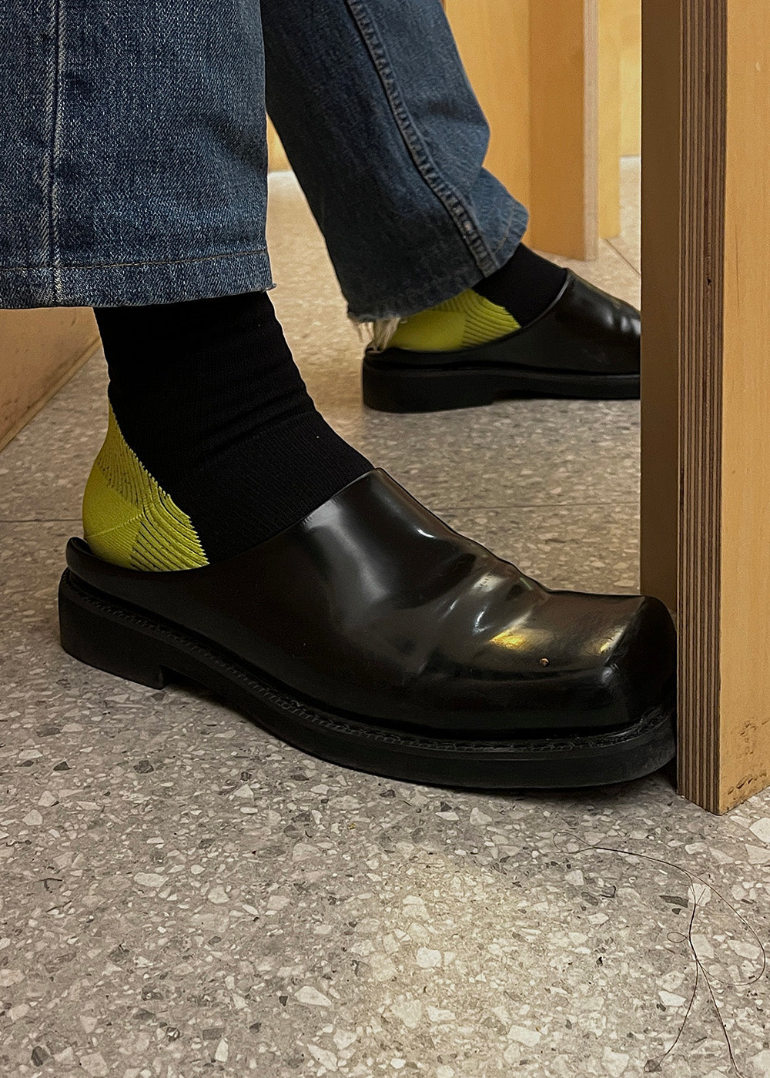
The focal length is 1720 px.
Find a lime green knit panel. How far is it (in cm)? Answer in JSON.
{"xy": [135, 514], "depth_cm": 83.0}
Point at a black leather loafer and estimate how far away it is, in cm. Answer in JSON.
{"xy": [396, 651], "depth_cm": 75.2}
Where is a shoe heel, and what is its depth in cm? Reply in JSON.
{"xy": [424, 388], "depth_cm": 125.6}
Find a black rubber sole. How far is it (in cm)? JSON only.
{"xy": [344, 734], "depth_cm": 76.4}
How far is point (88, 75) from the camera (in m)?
0.691
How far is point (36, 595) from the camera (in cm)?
94.8
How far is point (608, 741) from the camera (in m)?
0.715
